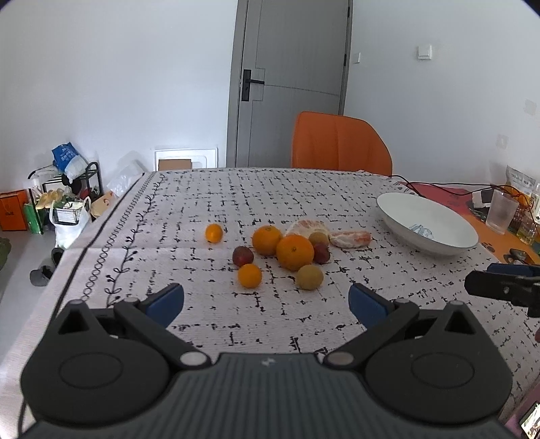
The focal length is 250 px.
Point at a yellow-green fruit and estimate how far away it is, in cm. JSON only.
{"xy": [310, 276], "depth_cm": 25.6}
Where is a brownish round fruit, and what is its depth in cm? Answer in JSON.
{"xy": [242, 256], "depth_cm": 27.9}
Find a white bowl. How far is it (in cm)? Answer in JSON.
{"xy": [432, 227], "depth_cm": 41.0}
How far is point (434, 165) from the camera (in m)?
1.001
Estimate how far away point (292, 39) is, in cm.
145.2
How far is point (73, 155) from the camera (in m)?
1.377
